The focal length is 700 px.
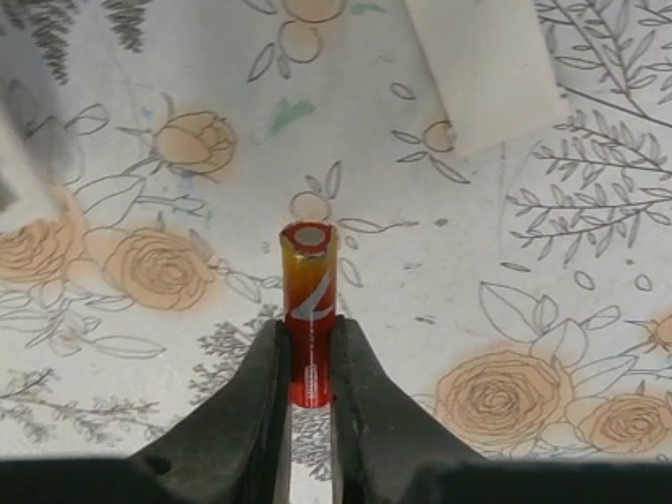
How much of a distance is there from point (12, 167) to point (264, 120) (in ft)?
0.18

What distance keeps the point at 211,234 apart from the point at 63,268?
0.141 ft

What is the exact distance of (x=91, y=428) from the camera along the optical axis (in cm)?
22.2

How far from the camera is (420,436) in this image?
0.08m

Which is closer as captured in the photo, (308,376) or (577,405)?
(308,376)

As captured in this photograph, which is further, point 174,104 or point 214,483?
point 174,104

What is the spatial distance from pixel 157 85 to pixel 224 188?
30 millimetres

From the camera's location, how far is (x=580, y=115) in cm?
16.0

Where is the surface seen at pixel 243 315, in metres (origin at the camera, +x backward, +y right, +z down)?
(-0.194, -0.026, 0.018)

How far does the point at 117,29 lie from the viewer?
150mm

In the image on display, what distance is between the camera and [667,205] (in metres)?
0.17

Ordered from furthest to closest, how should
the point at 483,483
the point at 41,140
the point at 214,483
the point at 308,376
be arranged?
the point at 41,140
the point at 308,376
the point at 214,483
the point at 483,483

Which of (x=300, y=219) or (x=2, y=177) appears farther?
(x=300, y=219)

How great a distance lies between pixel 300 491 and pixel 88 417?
7.5cm

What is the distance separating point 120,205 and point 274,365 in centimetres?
8.3

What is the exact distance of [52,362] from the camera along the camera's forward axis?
0.21 metres

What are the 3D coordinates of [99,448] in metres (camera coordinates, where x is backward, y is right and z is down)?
(-0.228, -0.078, 0.064)

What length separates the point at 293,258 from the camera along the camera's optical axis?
0.417 feet

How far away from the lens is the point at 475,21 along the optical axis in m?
0.14

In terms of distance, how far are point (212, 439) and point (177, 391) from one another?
13.5 cm

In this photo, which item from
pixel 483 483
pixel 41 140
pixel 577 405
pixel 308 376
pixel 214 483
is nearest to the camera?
pixel 483 483

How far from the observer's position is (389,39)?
0.15m

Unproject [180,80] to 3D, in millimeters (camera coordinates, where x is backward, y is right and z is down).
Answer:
(-156, -35, -39)
